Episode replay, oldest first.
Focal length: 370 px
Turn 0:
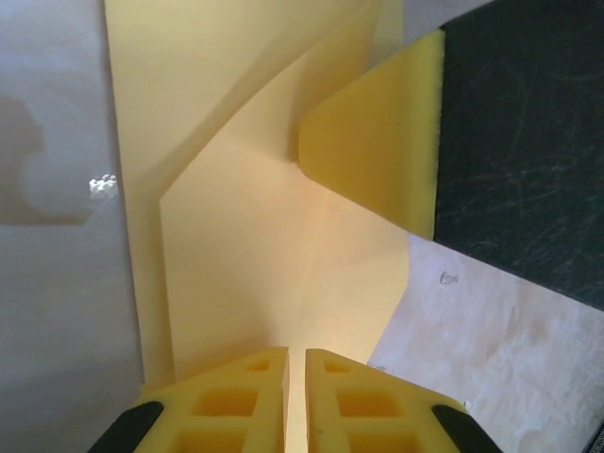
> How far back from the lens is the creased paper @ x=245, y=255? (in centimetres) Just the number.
9.6
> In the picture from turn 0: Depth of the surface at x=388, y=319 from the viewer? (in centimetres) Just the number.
13.6
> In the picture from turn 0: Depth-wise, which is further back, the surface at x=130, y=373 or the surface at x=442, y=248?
surface at x=442, y=248
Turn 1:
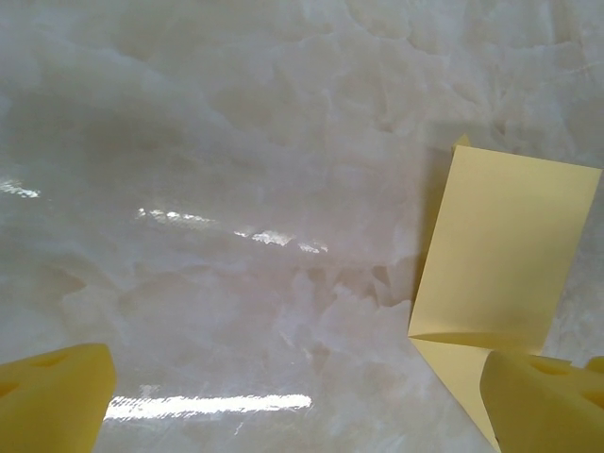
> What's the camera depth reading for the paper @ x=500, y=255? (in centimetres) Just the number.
18.3
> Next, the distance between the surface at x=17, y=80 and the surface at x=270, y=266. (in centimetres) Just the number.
10.4
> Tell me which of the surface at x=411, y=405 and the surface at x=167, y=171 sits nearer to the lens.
surface at x=167, y=171
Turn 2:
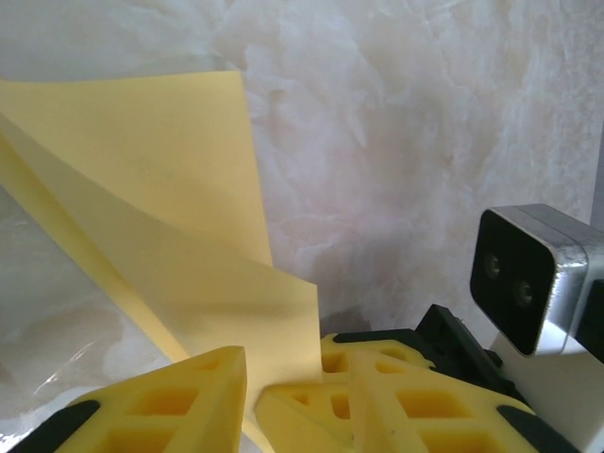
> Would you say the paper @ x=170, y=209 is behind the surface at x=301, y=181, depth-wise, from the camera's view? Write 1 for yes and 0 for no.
0
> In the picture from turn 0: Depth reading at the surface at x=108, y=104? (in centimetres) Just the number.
7.4
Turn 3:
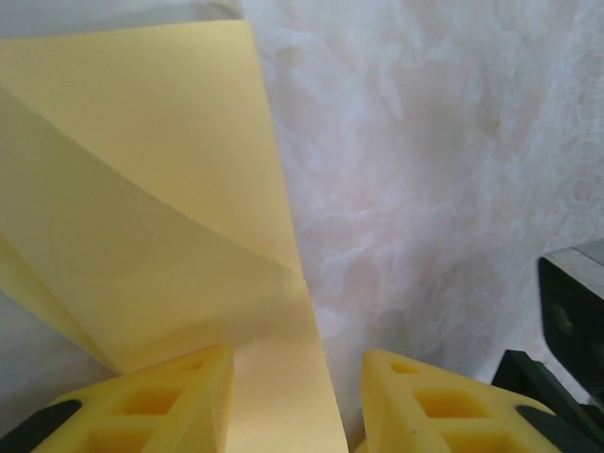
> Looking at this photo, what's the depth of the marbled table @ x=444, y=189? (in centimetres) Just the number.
16.2
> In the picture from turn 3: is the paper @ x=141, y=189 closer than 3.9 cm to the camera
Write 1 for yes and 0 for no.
0
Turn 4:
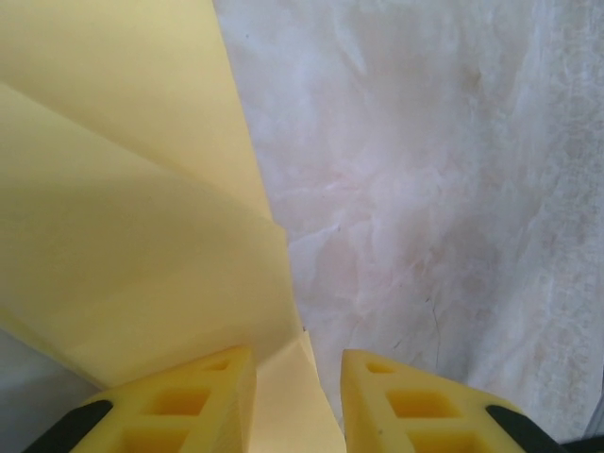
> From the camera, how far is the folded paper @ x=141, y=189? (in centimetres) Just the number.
7.3
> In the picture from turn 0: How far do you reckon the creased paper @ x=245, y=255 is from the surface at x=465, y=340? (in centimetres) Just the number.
12.8
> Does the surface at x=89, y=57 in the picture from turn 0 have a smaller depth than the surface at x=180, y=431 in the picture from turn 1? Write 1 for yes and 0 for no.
1
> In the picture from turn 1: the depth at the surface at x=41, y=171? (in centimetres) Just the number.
11.3
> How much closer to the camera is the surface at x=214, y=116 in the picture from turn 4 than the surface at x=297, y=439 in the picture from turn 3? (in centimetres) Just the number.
3.5
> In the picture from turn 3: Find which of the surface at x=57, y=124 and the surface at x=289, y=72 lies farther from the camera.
surface at x=289, y=72
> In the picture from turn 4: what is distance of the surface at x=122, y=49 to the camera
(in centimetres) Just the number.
7.0
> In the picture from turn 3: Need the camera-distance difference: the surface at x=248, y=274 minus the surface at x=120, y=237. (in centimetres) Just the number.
2.3
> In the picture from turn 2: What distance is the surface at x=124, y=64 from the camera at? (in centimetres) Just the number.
10.5
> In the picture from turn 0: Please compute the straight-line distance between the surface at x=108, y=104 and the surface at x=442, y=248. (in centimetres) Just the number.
13.0
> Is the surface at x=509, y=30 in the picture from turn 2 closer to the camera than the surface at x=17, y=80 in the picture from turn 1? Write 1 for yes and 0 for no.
0
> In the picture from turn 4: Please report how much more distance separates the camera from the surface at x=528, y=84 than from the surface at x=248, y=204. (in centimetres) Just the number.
11.9
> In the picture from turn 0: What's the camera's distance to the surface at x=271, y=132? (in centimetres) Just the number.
9.7
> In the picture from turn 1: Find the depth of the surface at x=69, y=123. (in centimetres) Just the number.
11.5
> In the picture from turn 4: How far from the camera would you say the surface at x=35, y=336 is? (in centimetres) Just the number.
6.5
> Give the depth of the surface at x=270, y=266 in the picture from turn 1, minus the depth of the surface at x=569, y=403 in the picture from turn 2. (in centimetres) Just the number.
4.0
